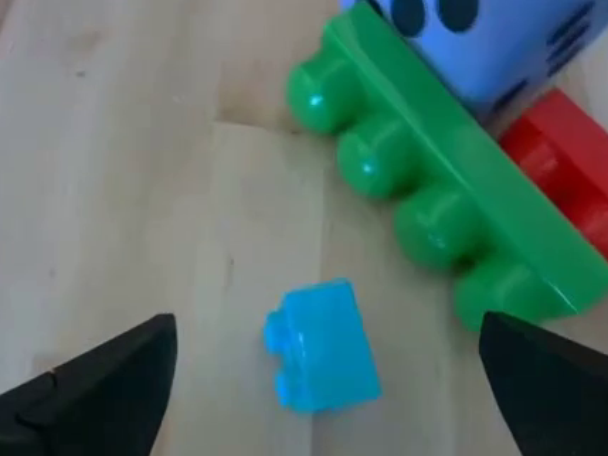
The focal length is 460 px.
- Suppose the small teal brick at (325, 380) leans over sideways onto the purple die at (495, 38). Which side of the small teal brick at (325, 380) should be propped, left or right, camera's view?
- Right
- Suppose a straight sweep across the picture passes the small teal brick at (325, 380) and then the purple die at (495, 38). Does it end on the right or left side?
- Right
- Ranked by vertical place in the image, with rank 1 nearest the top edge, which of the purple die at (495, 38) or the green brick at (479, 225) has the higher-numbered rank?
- The green brick
